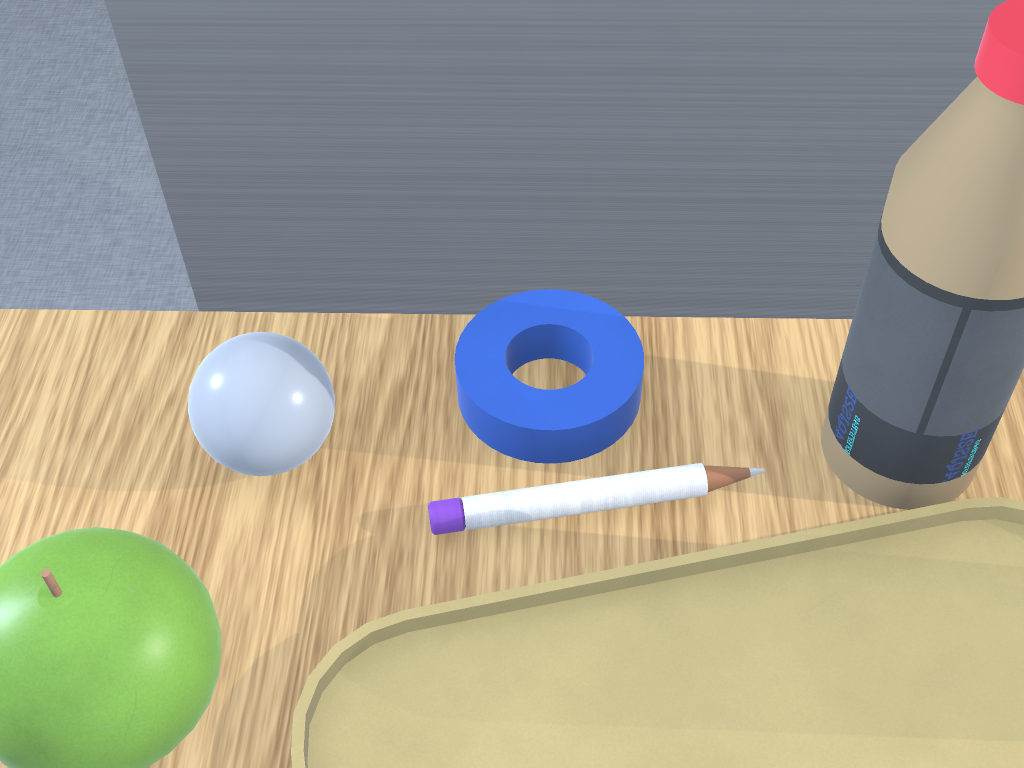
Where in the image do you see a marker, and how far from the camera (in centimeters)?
(581, 496), 40.9 centimeters

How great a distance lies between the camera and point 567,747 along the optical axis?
35.9cm

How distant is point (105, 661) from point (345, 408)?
0.506 feet

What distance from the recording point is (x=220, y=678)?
0.379m

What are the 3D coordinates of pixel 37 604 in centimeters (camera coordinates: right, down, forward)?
(-12.5, 5.8, 32.1)

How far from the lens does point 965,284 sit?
13.27 inches

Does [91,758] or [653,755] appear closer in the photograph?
[91,758]

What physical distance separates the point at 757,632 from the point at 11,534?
0.828 feet

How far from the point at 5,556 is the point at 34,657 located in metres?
0.107

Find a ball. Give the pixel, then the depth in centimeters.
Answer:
[261, 404], 39.5 centimeters

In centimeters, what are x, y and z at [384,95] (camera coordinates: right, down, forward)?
(-8.1, -18.3, 77.1)

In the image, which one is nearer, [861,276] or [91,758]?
[91,758]

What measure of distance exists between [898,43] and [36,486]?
555 millimetres

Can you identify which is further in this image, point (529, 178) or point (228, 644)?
point (529, 178)

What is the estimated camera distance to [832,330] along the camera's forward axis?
0.471m

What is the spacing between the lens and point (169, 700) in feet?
1.075

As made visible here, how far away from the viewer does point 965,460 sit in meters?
0.399

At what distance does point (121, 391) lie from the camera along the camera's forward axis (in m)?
0.457

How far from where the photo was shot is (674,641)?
38.2 centimetres
